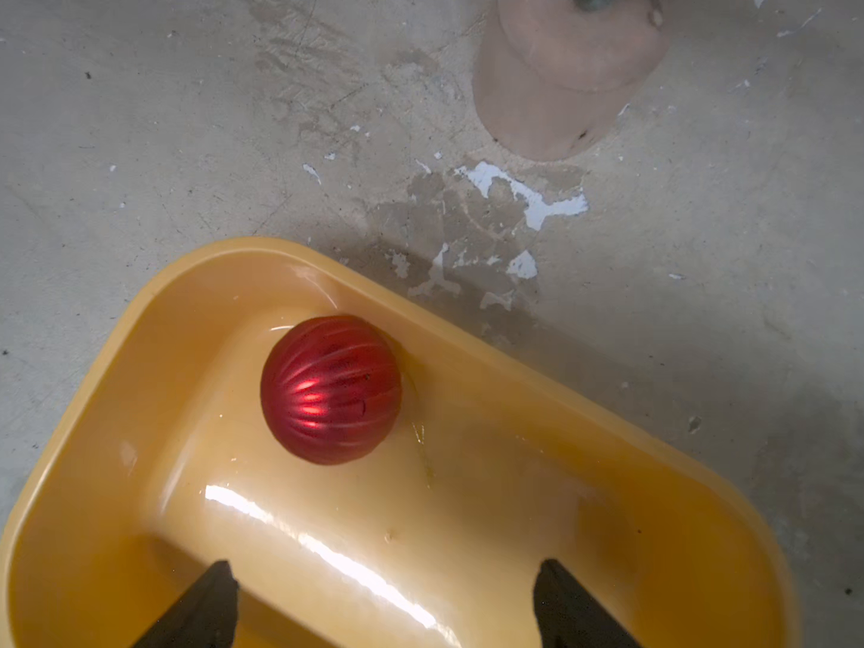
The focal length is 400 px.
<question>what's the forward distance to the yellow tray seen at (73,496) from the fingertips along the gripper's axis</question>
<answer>4.4 cm</answer>
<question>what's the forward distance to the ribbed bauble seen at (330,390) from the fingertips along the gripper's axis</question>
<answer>6.3 cm</answer>
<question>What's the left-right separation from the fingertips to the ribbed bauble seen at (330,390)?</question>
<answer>2.0 cm to the left</answer>
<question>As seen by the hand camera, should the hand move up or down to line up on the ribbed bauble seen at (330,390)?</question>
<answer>up</answer>
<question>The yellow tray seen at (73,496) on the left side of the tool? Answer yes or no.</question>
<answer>yes</answer>
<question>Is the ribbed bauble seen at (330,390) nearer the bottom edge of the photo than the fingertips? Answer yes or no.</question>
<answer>no</answer>
